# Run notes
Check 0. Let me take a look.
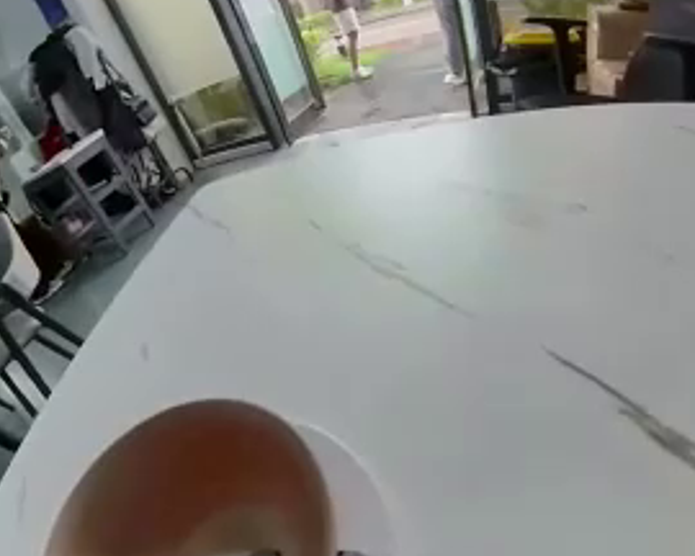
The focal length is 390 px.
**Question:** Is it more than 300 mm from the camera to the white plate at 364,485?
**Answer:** no

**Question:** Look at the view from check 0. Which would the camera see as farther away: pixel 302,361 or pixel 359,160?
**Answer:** That's pixel 359,160.

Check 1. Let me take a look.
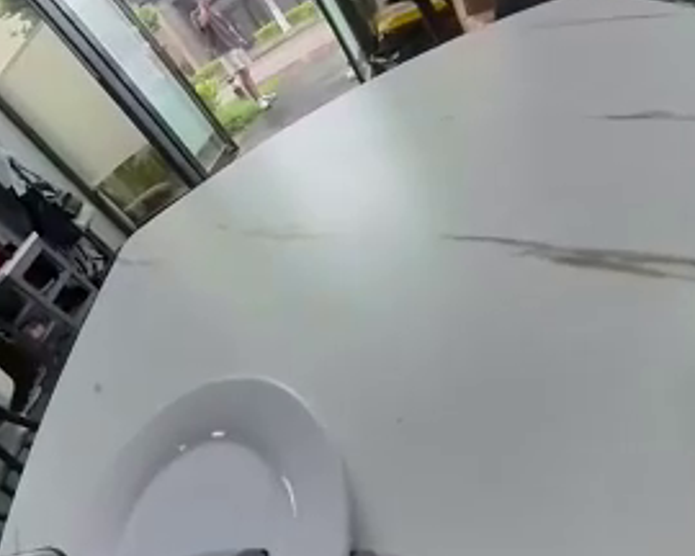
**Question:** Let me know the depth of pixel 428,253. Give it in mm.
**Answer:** Roughly 191 mm from the viewpoint.

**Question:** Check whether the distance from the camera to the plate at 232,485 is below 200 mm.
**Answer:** yes

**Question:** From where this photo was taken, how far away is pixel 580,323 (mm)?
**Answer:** It's 128 mm away.

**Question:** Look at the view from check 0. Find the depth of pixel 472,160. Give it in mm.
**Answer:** 362 mm.

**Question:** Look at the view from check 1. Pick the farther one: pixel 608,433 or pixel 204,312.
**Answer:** Pixel 204,312 sits farther back.

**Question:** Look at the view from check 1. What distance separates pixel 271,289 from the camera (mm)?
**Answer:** The depth is 235 mm.

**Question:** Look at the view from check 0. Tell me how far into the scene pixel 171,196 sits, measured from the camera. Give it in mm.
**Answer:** Around 3144 mm.

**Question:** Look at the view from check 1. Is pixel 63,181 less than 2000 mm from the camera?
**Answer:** no

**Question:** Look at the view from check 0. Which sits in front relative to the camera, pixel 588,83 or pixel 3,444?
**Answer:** Pixel 3,444 is closest.

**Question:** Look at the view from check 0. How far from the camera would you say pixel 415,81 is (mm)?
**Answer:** It's about 3409 mm away.

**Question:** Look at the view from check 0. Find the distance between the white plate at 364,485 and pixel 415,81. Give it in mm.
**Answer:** Approximately 3799 mm.

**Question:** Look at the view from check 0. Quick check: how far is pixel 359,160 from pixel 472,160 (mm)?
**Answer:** Best guess: 127 mm.

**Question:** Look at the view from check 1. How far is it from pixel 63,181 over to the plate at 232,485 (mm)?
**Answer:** That's roughly 3741 mm.

